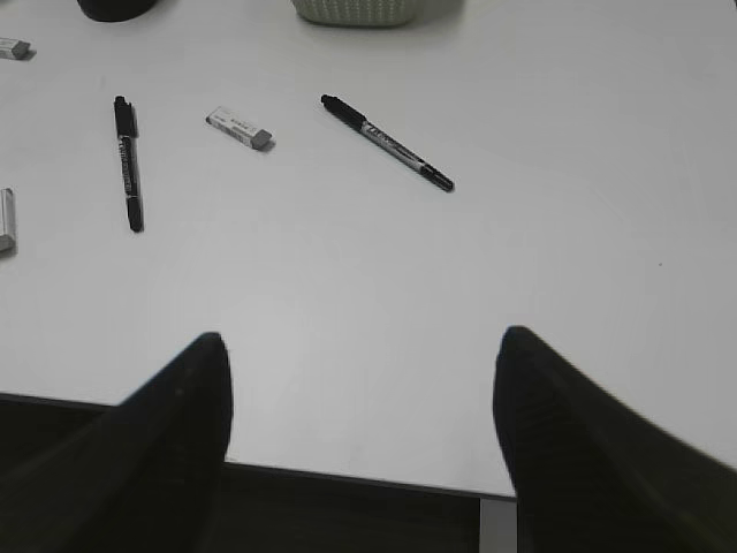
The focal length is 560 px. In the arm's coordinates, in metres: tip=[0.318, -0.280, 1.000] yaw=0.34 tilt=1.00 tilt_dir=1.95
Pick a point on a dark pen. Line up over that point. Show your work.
Dark pen: at (123, 110)
Where the gripper would land: (389, 524)
Gap right in the image ≈ -0.206 m
Gap up in the image ≈ 0.315 m
Image right, in the arm's axes = (cos(yaw), sin(yaw)) = (cos(0.34), sin(0.34)) = (0.943, 0.333)
Image up, in the arm's axes = (-sin(yaw), cos(yaw)) = (-0.333, 0.943)
Move = gap right · image right + gap up · image up = -0.206 · (0.943, 0.333) + 0.315 · (-0.333, 0.943) = (-0.299, 0.228) m
New position = tip + move = (0.318, -0.280) + (-0.299, 0.228) = (0.019, -0.052) m
Length of the move = √((-0.299)² + 0.228²) = 0.376 m
Lined up already (within 0.02 m)? 0.376 ≥ 0.02, so no
